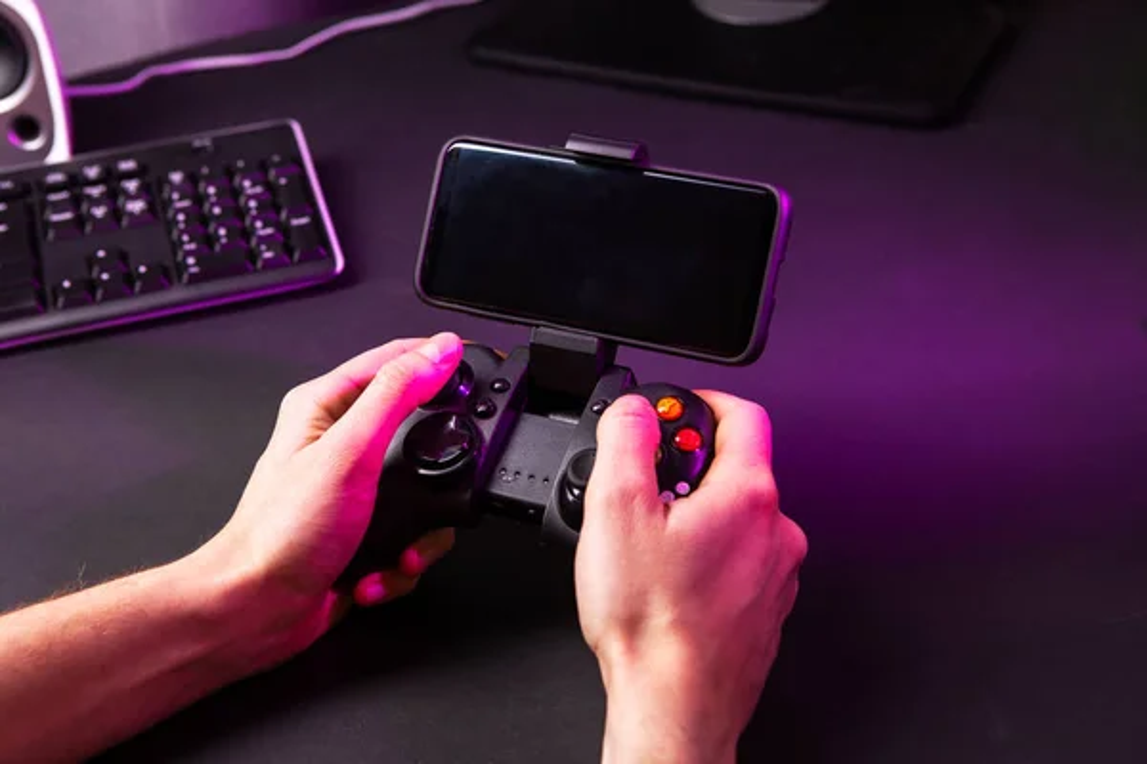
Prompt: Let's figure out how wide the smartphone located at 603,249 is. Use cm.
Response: 7.5

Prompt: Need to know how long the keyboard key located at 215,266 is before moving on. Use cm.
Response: 3.4

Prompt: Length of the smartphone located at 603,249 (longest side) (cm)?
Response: 15.6

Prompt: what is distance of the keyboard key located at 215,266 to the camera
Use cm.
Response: 85.3

